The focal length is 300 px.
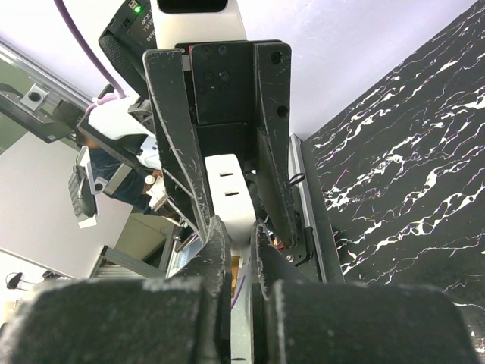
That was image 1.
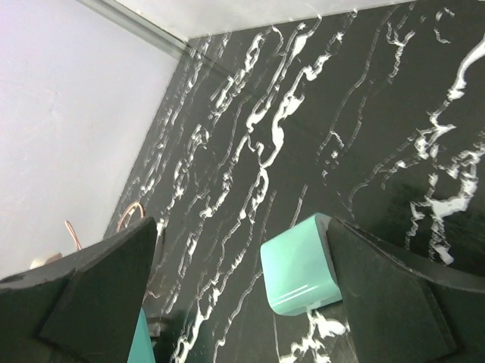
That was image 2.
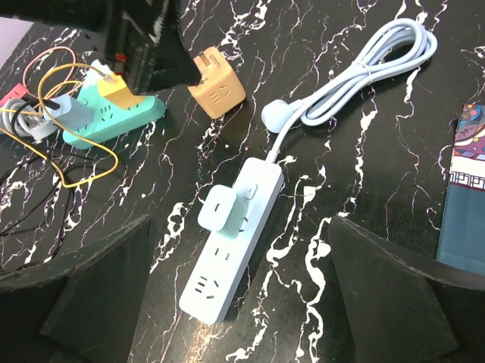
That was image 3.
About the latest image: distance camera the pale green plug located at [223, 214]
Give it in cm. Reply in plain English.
From the lens, the pale green plug located at [223, 214] is about 26.7 centimetres away.
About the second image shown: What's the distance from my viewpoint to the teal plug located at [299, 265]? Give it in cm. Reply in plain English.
In camera coordinates, the teal plug located at [299, 265] has a depth of 15.0 centimetres.
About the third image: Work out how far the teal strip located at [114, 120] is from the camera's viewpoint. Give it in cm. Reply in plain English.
From the lens, the teal strip located at [114, 120] is about 41.0 centimetres away.
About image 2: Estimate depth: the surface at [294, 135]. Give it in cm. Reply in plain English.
Seen from the camera, the surface at [294, 135] lies at a depth of 22.6 centimetres.
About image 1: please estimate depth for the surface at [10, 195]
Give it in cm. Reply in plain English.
The surface at [10, 195] is at a depth of 173.9 centimetres.
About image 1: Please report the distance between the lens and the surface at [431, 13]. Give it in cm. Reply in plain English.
Seen from the camera, the surface at [431, 13] lies at a depth of 61.5 centimetres.
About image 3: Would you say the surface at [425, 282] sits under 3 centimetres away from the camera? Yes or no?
no
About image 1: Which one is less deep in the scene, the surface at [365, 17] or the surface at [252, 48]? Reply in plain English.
Between the surface at [365, 17] and the surface at [252, 48], the one more in the foreground is the surface at [252, 48].
